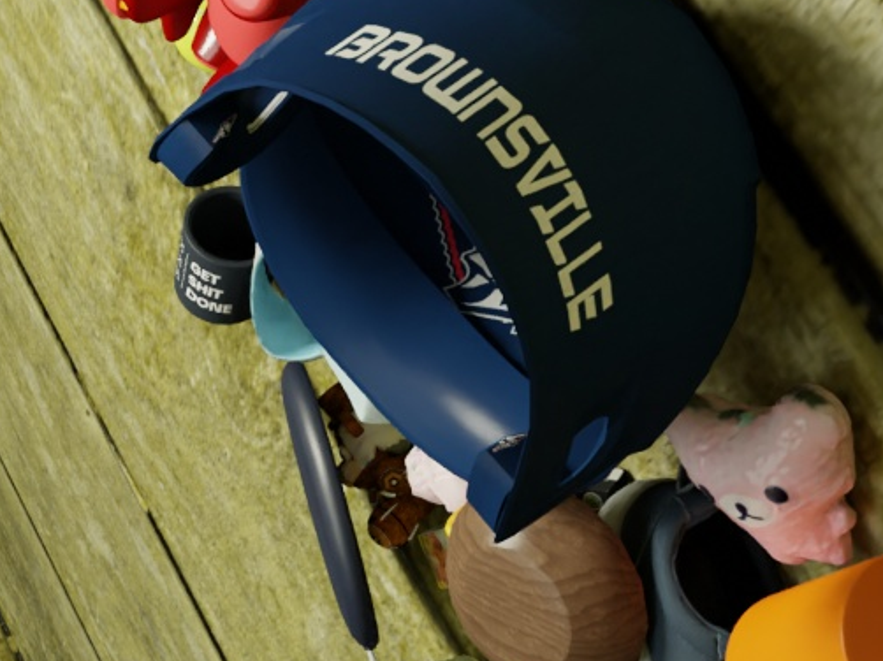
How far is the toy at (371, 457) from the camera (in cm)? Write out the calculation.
Endpoints: (337, 383), (411, 541)
Real size ≈ 11.7 cm
Size in the image = √((411 − 337)² + (541 − 383)²) = 174 px
Focal length ≈ 1610 px
Distance = focal length × real size / size in the image = 1610 × 11.7 / 174 = 108.3 cm
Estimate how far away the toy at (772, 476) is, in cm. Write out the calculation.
Endpoints: (665, 435), (854, 436)
Real size ≈ 8.5 cm
Size in the image = √((854 − 665)² + (436 − 435)²) = 189 px
Distance = focal length × real size / size in the image = 1610 × 8.5 / 189 = 72.4 cm
